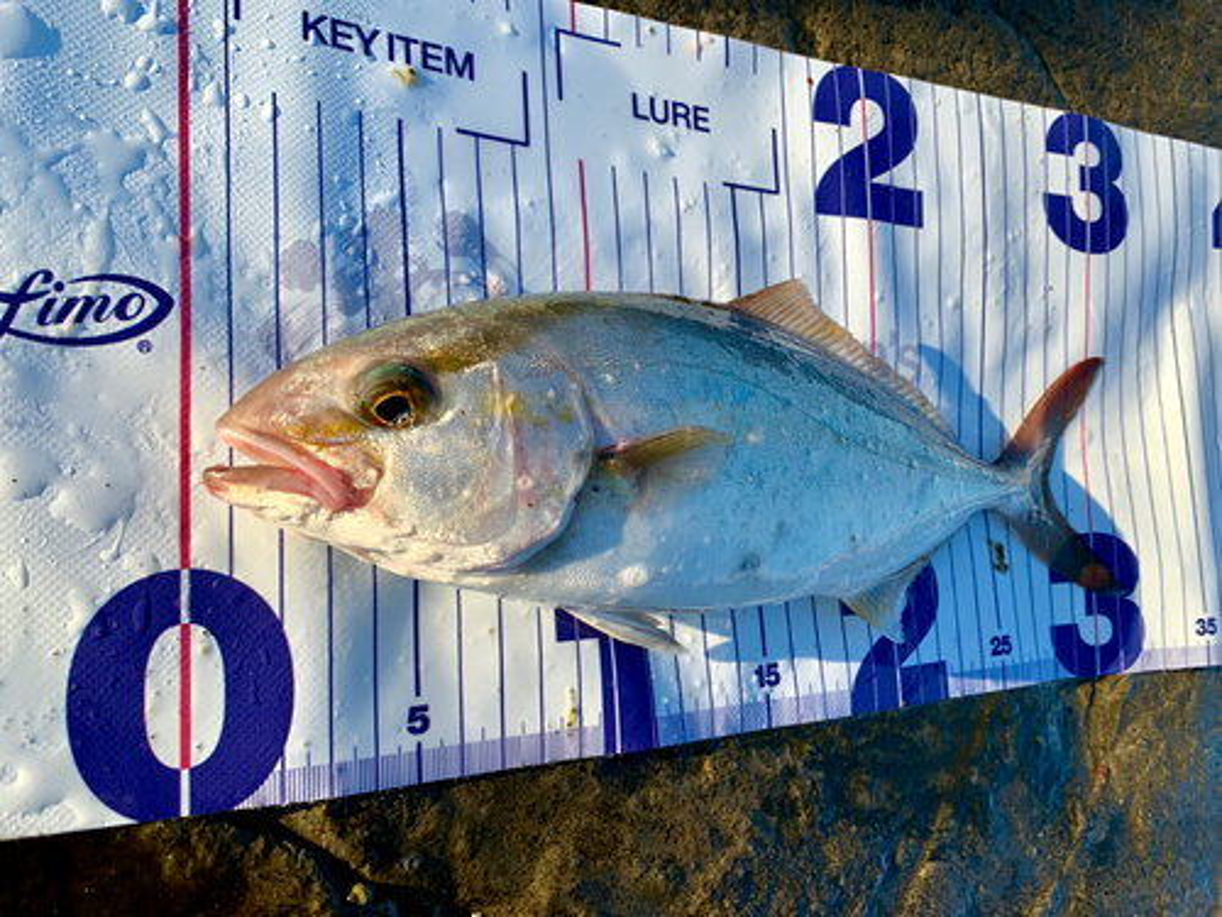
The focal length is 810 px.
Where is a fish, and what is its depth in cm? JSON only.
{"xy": [636, 456], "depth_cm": 24.9}
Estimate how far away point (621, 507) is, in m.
0.252
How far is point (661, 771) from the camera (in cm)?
34.3
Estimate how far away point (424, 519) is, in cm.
22.7
